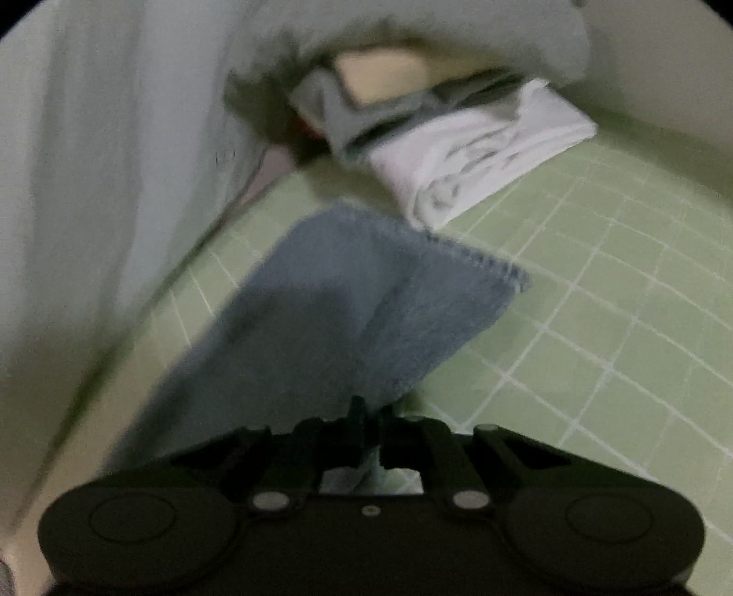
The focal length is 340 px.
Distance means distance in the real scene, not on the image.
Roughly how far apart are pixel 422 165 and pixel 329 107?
83 mm

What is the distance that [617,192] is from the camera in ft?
0.695

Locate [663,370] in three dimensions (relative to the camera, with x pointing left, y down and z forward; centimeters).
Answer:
(-15.8, 3.0, 13.4)

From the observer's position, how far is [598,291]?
0.177 metres

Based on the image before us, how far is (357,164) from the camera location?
0.247m

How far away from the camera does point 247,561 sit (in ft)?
0.125

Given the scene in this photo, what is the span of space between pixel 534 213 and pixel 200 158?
34.0cm

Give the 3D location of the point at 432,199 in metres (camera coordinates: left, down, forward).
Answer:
(-0.043, -0.084, 0.236)

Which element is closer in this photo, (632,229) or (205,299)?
(632,229)

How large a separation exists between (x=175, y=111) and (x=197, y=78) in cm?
4.2

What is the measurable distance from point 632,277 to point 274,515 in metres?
0.227

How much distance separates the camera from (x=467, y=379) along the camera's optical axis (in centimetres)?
17.9

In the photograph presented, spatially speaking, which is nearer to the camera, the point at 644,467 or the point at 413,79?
the point at 644,467

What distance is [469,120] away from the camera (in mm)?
225

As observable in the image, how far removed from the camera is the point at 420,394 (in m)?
0.184

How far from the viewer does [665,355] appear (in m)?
0.137

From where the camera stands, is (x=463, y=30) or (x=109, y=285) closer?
(x=463, y=30)

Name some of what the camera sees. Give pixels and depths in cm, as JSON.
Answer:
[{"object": "folded white garment", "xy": [486, 155], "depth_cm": 24.4}, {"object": "pale sheet", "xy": [114, 160], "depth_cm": 23.8}]
